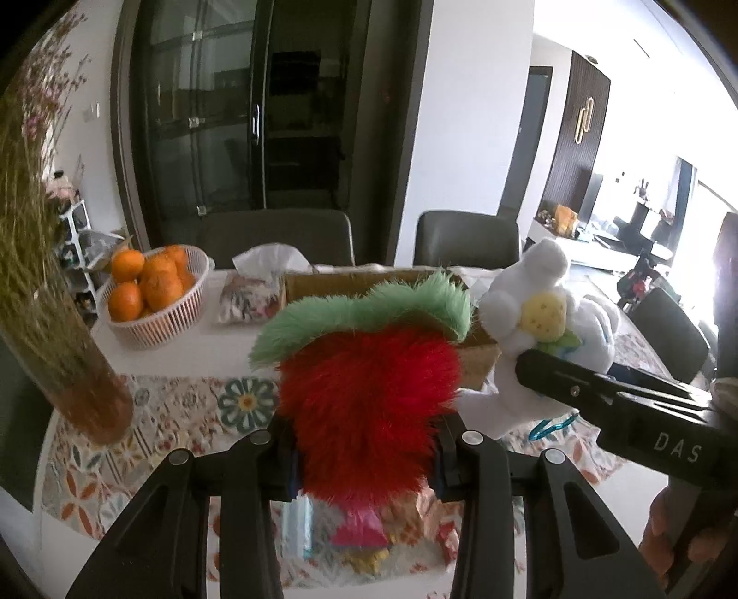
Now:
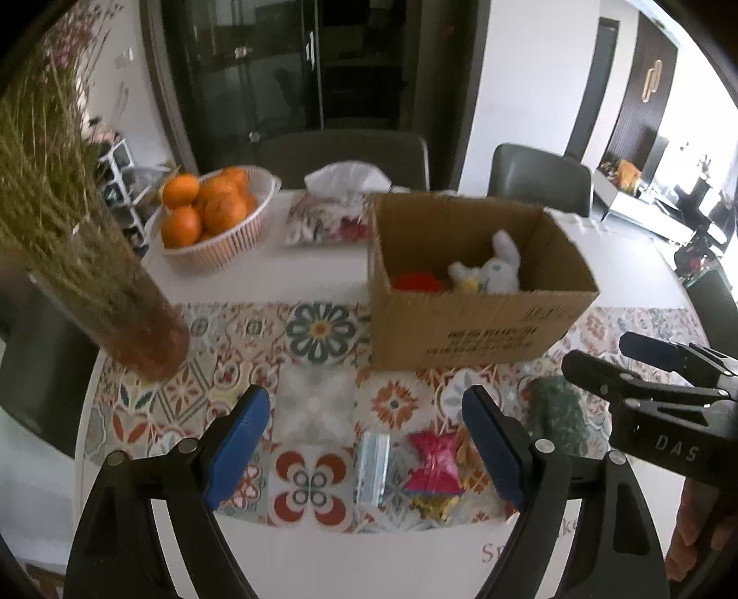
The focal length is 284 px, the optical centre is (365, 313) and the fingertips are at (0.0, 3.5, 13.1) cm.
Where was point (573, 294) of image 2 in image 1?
[476, 350]
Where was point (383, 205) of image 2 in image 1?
[294, 287]
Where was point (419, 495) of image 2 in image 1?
[347, 550]
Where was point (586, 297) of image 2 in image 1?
[491, 351]
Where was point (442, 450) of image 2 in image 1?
[363, 508]
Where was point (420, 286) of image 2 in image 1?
[326, 357]
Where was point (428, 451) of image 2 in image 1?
[348, 509]
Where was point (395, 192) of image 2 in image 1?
[316, 271]
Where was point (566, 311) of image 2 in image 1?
[473, 366]
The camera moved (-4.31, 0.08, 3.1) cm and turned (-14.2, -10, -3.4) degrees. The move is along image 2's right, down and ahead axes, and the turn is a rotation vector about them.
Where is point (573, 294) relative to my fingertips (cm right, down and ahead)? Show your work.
In image 1: (476, 350)
Lens distortion: too large to triangulate
Estimated depth ≈ 21.4 cm
Right of the camera ≈ 19.4 cm
Down from the camera ≈ -1.8 cm
Offset = (right, down, depth) − fingertips = (19.4, -1.8, 21.4) − (0.0, 3.5, 13.1) = (19.4, -5.3, 8.3) cm
If I closed now, would that point be between the fingertips? no
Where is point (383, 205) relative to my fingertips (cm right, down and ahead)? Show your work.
In image 1: (294, 287)
Lens distortion: too large to triangulate
Estimated depth ≈ 30.5 cm
Right of the camera ≈ 2.0 cm
Down from the camera ≈ -12.2 cm
Offset = (right, down, depth) − fingertips = (2.0, -12.2, 30.5) − (0.0, 3.5, 13.1) = (2.0, -15.7, 17.4) cm
If I closed now, would that point be between the fingertips? no
